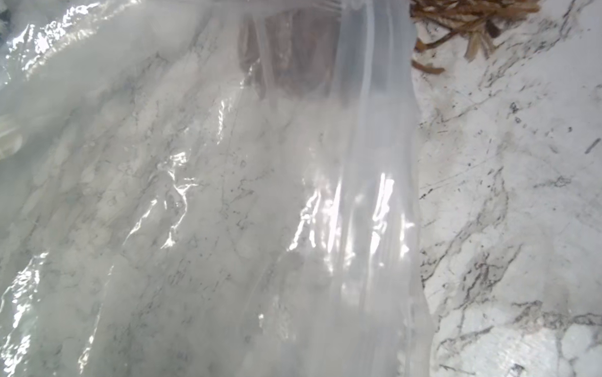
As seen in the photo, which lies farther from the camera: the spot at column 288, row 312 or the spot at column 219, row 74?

The spot at column 219, row 74

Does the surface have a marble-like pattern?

Yes, it does.

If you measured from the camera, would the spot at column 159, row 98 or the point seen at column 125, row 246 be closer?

The point seen at column 125, row 246

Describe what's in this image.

A clear plastic bag or sheet lies over a white, grey-veined marble-look surface, with some brown shredded strips at the top right.

